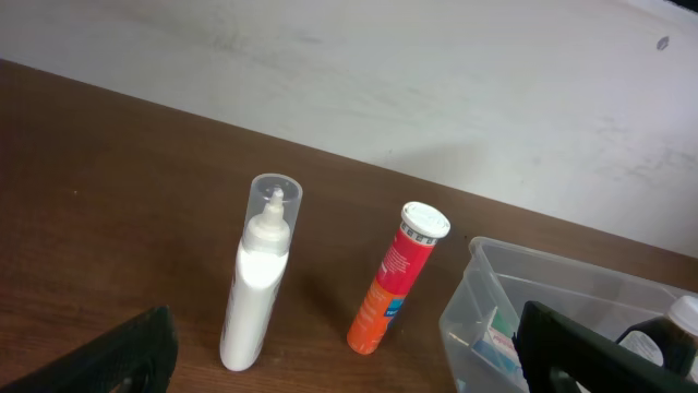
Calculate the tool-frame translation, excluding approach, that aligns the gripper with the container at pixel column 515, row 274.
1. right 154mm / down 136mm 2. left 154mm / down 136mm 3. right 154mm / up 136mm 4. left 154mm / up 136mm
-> 1
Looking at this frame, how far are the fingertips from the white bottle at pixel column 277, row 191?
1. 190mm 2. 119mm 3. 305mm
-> 2
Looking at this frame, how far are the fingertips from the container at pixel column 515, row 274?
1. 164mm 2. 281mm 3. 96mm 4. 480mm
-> 2
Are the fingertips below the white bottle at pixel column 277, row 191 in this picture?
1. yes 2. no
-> 1
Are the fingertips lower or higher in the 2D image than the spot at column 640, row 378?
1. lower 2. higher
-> 2
